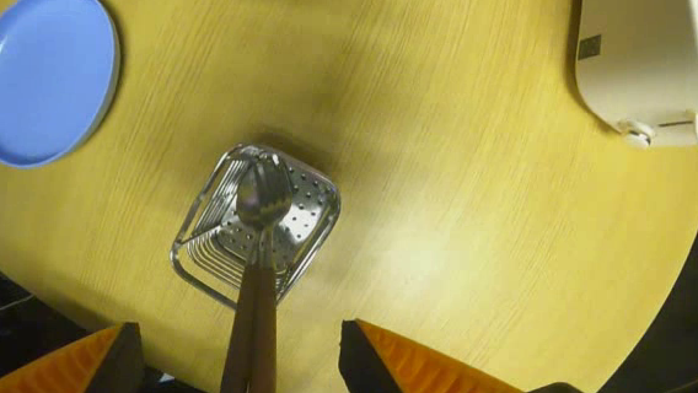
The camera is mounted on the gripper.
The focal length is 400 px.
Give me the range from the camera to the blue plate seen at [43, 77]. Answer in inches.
Its depth is about 12 inches.
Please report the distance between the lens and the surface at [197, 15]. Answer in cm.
Roughly 31 centimetres from the viewpoint.
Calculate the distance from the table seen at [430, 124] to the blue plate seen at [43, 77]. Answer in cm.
My estimate is 38 centimetres.
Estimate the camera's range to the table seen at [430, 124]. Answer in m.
About 0.32 metres.
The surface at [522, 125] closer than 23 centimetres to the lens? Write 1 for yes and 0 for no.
0
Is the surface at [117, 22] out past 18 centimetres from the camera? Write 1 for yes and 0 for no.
1
